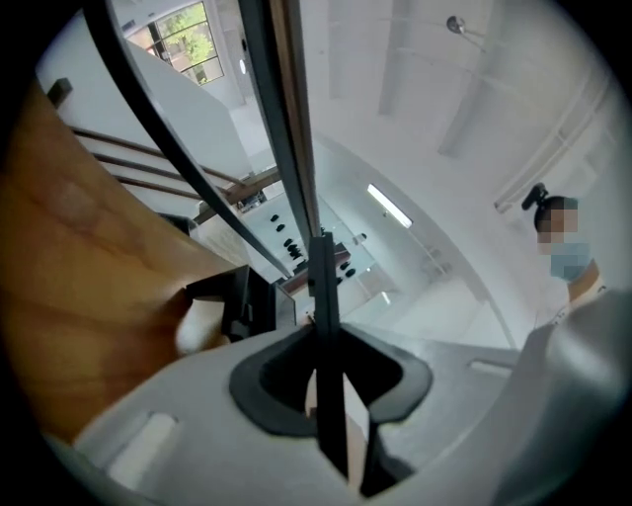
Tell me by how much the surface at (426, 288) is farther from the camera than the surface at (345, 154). around 3.6 ft
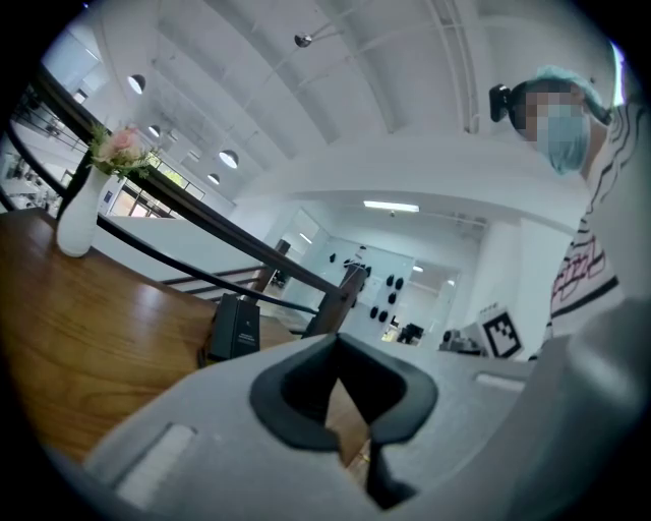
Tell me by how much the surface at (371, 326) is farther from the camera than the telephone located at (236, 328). around 9.5 ft
